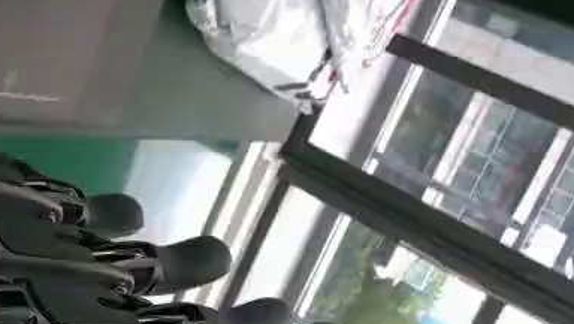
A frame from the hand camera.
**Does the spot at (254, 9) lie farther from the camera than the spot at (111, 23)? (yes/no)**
yes

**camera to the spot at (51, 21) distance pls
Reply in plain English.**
I'd say 0.305 m.

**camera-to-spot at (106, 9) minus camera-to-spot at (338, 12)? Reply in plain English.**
Something like -0.161 m.

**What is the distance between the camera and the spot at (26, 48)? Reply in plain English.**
Its depth is about 0.296 m.

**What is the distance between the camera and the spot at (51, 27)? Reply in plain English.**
Approximately 0.306 m.

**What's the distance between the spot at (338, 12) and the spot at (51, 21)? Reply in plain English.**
Roughly 0.252 m in a straight line.

